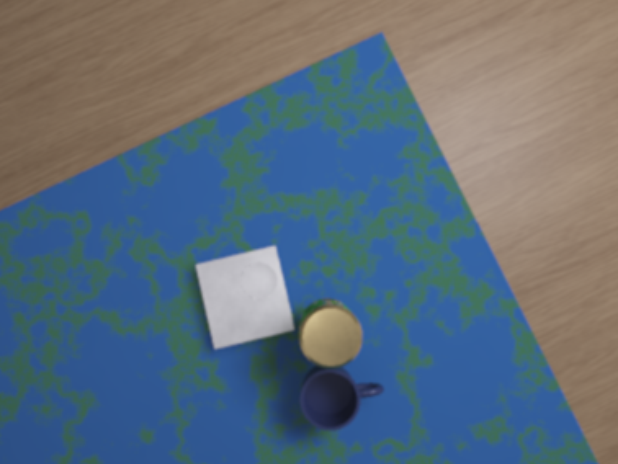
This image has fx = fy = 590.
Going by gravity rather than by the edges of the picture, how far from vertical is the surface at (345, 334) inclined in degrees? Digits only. 90
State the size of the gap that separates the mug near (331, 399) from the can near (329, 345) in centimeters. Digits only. 1
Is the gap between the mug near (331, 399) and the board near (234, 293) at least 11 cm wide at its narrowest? Nope
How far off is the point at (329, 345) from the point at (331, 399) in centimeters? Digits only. 13
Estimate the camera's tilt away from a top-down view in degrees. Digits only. 2
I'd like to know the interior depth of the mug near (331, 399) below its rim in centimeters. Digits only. 5
